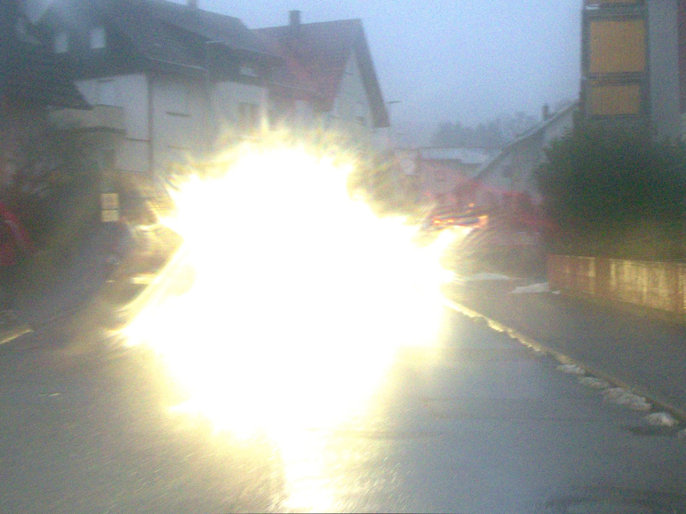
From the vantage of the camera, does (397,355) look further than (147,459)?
Yes

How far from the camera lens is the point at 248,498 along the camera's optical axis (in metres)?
8.18

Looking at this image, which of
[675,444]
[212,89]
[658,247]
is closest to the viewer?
[675,444]

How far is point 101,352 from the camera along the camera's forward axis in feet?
56.0

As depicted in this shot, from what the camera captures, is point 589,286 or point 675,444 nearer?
point 675,444

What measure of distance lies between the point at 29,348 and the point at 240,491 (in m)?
9.34

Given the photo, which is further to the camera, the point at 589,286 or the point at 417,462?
the point at 589,286

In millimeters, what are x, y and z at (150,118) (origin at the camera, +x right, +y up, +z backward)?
(-8186, 5865, -62454)

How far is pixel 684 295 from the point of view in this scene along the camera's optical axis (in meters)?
19.9

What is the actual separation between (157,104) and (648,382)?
50.5 meters

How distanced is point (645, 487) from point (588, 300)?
56.5 ft

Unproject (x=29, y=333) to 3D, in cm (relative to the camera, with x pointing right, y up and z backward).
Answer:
(-406, -99, -1898)

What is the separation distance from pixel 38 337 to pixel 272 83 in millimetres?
48655

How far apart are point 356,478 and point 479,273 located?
92.9ft

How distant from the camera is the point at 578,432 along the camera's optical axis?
431 inches

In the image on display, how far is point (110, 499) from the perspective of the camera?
804cm

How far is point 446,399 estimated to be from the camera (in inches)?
499

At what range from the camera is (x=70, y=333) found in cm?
1942

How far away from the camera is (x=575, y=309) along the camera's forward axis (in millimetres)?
23909

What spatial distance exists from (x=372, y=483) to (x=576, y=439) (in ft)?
8.75

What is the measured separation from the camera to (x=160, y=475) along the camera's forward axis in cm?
894

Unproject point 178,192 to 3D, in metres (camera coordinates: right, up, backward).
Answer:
(-7.10, 2.74, -63.29)

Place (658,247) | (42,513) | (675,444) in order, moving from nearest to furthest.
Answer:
(42,513), (675,444), (658,247)
